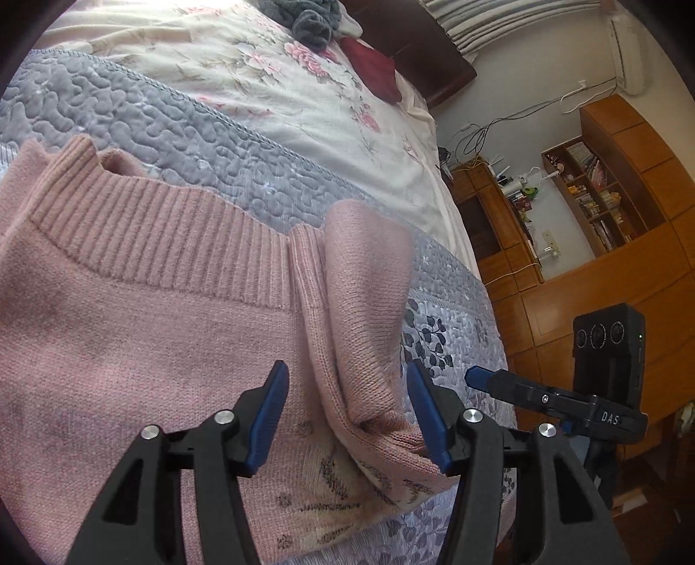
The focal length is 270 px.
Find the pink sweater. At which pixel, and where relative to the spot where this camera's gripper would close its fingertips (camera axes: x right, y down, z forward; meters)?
(143, 347), offset (-0.114, -0.006, -0.015)

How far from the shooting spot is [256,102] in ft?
0.968

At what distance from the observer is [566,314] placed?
4.002 ft

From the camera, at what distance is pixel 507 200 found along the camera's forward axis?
164.2 cm

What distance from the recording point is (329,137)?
0.402 metres

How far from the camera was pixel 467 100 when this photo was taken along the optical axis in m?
1.385

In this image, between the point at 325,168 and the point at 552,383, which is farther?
the point at 552,383

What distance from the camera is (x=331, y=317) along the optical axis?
0.541 ft

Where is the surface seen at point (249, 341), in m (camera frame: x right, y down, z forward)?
(-0.060, 0.028, 0.156)

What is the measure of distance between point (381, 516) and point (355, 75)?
107.0cm

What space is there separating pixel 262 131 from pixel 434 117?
5.974 ft

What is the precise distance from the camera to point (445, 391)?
93mm

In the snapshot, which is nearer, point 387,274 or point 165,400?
point 165,400

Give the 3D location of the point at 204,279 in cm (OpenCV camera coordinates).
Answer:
(-8.7, -1.0, 14.7)

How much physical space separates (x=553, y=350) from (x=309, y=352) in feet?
5.499

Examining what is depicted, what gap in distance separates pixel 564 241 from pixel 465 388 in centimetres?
223.6

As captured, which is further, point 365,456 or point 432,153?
point 432,153

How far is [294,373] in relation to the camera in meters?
0.163
